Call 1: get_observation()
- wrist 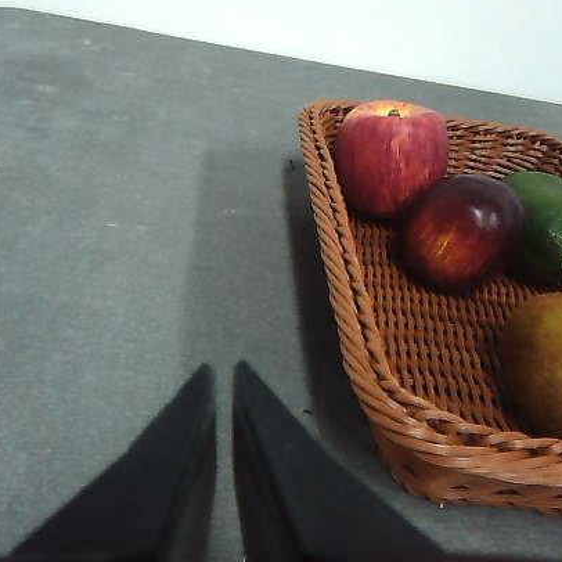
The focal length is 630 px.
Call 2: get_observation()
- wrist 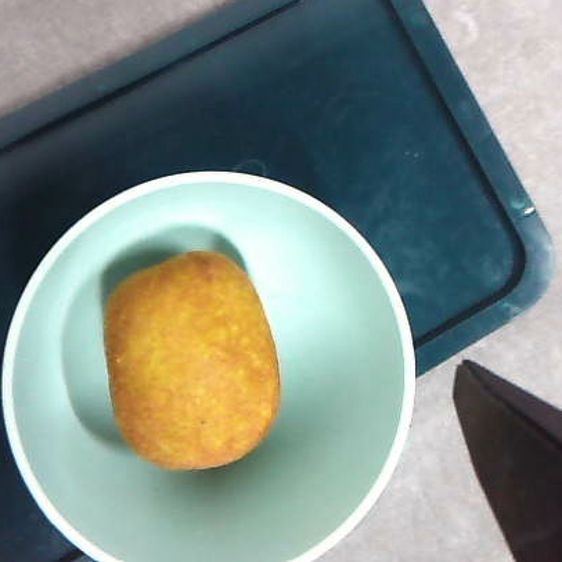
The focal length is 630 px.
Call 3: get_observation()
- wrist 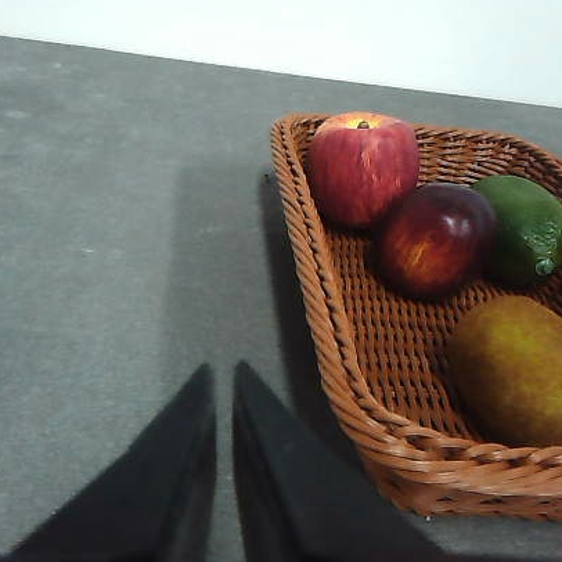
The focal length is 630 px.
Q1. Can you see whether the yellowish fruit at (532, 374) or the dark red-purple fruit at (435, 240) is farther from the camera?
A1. The dark red-purple fruit

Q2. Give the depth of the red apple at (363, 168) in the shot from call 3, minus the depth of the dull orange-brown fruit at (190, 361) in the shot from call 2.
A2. 171 millimetres

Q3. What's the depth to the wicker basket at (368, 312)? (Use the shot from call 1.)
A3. 236 millimetres

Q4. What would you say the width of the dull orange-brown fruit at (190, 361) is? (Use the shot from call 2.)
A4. 56 millimetres

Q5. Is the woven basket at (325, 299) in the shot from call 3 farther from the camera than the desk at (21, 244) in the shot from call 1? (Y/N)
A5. N

